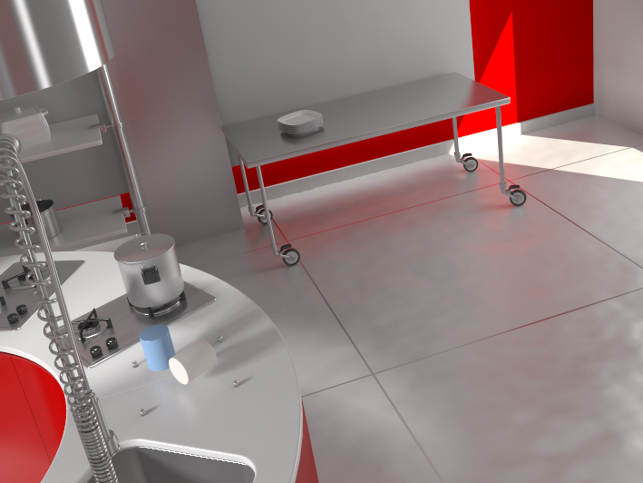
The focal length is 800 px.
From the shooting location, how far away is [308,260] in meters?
4.61

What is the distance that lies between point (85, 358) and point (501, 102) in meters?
2.97

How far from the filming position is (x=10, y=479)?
281 cm

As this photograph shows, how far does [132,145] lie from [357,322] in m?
1.77

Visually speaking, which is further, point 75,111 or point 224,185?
point 224,185

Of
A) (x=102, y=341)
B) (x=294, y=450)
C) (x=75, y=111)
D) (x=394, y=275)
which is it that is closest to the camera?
(x=294, y=450)

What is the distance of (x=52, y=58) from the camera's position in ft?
6.92

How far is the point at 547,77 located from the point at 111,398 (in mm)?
4498

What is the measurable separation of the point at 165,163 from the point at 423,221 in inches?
62.4

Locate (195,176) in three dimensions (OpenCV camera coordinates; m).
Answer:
(-0.77, -0.39, 4.89)

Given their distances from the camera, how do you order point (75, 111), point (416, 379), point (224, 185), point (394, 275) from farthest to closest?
point (224, 185) > point (75, 111) > point (394, 275) > point (416, 379)

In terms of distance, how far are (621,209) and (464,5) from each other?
1.60m

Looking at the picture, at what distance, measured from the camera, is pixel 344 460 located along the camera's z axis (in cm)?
310

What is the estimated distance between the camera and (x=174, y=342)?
2.37 metres

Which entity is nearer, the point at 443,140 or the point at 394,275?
the point at 394,275

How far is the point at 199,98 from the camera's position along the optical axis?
185 inches

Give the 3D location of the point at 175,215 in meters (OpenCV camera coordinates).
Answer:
(-0.90, -0.16, 4.95)

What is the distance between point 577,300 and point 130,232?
2.89 meters

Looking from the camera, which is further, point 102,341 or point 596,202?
point 596,202

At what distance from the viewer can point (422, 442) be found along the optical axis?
3.12 metres

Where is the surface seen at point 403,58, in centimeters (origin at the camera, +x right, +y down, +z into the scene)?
(52, -116, 505)

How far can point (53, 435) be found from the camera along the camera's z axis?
259cm

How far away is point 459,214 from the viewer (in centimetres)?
483
